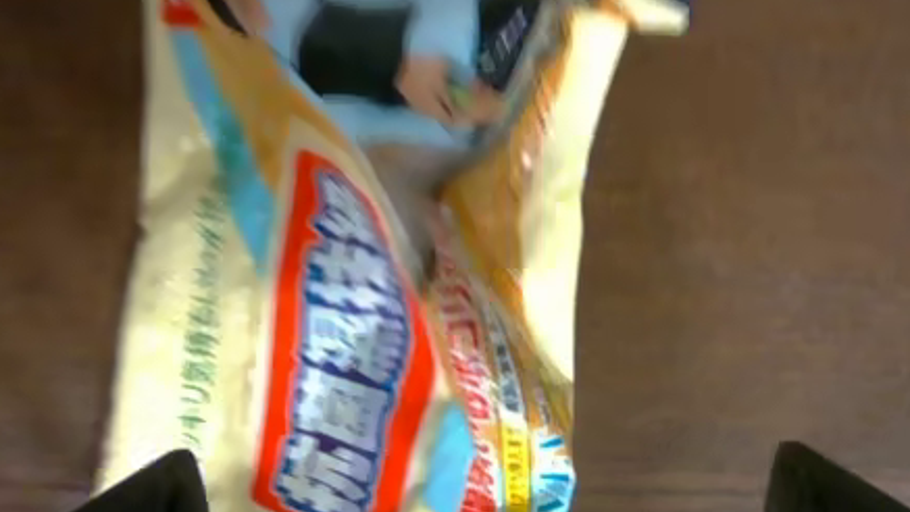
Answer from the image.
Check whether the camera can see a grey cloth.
no
